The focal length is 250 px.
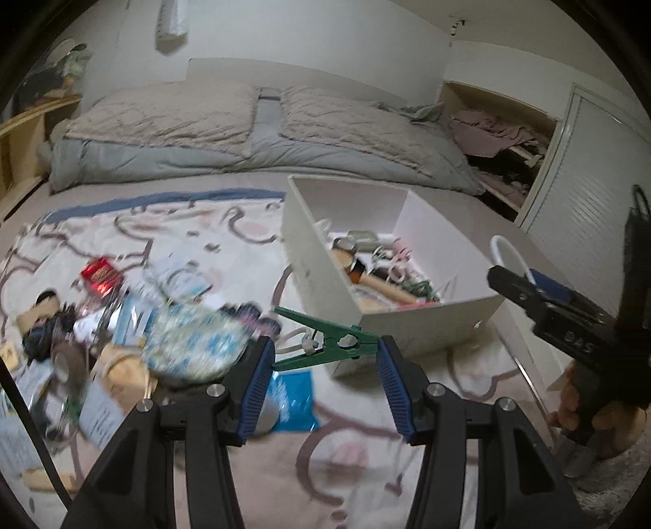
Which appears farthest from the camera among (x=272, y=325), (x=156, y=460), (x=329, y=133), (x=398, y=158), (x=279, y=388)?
(x=398, y=158)

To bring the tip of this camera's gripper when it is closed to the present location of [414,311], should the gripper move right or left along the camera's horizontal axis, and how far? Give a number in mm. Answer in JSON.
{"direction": "right", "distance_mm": 82}

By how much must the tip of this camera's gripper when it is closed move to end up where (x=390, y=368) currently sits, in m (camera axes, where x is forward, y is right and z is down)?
(-0.037, 0.027, 0.001)

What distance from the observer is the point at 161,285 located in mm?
276

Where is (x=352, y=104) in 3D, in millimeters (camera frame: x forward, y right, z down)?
(879, 127, -748)

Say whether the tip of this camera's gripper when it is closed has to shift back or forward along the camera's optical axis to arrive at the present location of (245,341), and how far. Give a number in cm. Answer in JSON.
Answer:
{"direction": "forward", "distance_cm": 8.9}

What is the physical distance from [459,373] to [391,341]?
268mm

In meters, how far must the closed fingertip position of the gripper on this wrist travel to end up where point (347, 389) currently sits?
0.16

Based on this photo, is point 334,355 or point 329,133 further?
point 329,133

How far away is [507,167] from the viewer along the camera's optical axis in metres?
1.01

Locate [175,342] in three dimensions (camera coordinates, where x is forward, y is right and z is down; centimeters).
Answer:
(19.9, -13.9, 5.9)

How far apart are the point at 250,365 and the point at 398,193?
484 mm

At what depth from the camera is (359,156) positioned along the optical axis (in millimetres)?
840

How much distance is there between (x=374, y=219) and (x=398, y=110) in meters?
1.02

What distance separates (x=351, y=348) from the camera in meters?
0.11

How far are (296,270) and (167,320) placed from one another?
0.640ft

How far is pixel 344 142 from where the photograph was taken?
822mm

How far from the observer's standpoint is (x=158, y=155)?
566 millimetres

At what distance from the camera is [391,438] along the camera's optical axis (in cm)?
21.7

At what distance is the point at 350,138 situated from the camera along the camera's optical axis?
2.707 feet

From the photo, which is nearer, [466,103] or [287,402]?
[287,402]

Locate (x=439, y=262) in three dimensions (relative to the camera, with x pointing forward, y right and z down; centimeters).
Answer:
(43.2, 21.6, -3.1)

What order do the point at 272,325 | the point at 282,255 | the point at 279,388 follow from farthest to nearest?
the point at 282,255 > the point at 272,325 > the point at 279,388

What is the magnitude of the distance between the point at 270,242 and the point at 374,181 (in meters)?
0.61

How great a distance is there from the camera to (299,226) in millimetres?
338

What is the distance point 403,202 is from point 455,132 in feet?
3.58
